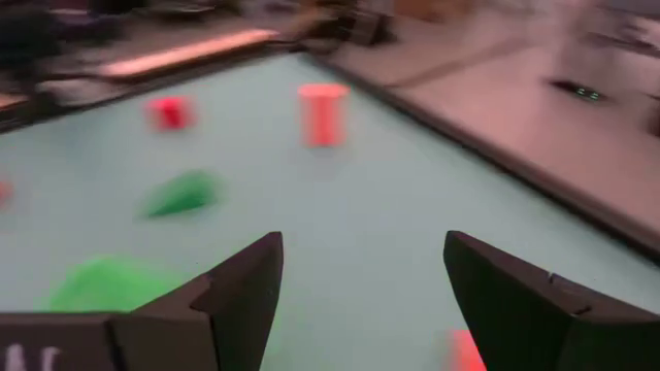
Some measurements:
1. After exchanging the two side halves of this picture, would the right half contain the small green block seen at 187,194?
yes
2. To come at the small green block seen at 187,194 from its side facing away from the gripper, should you approach it from its left or right, in the camera's view?
left
3. Rejecting the object shown higher in the frame, which of the red block seen at 170,108 or the small green block seen at 187,194 would be chosen?
the small green block
